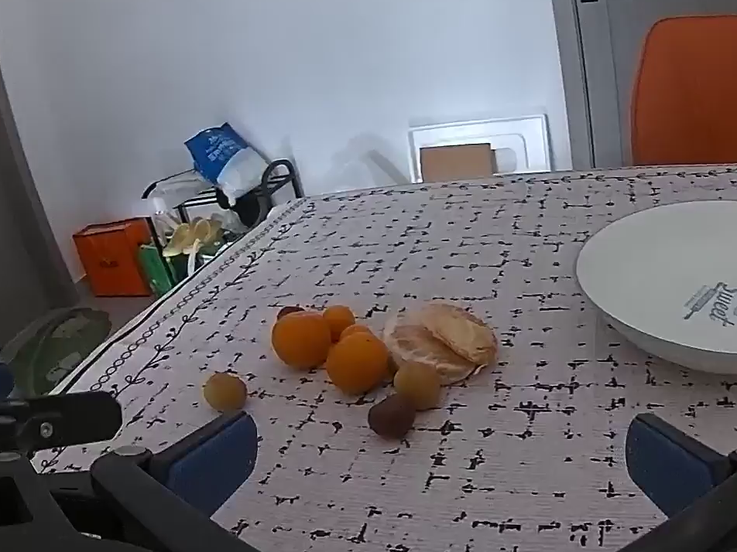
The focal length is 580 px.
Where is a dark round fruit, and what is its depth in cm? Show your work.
Location: (389, 417)
Endpoints: (376, 433), (410, 400)
Span in the image = sqrt((410 - 376)^2 + (433 - 400)^2) = 47 px
Physical span: about 2.6 cm
Depth = focal length * physical span / span in the image = 580 * 2.6 / 47 = 32.1 cm
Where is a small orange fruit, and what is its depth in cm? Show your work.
Location: (299, 338)
Endpoints: (301, 311), (301, 369)
Span in the image = 369 - 311 = 58 px
Physical span: about 3.9 cm
Depth = focal length * physical span / span in the image = 580 * 3.9 / 58 = 39.0 cm
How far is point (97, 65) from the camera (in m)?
2.067
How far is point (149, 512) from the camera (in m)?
0.068
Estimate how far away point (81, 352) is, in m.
2.036
